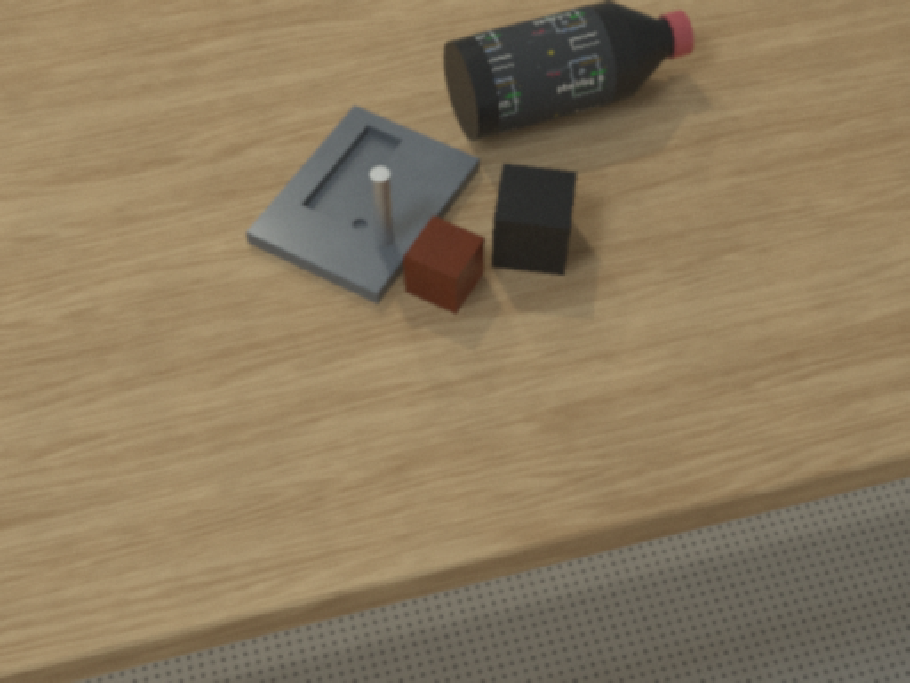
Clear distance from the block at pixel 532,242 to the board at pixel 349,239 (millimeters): 29 mm
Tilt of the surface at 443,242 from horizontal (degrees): 0°
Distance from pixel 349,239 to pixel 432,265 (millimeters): 69 mm
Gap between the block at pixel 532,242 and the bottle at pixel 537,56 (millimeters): 44 mm
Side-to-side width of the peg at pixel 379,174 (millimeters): 12 mm
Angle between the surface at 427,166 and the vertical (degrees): 90°
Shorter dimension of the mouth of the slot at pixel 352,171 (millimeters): 27 mm
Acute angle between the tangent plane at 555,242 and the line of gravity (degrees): 0°
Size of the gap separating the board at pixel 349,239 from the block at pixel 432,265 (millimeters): 8 mm
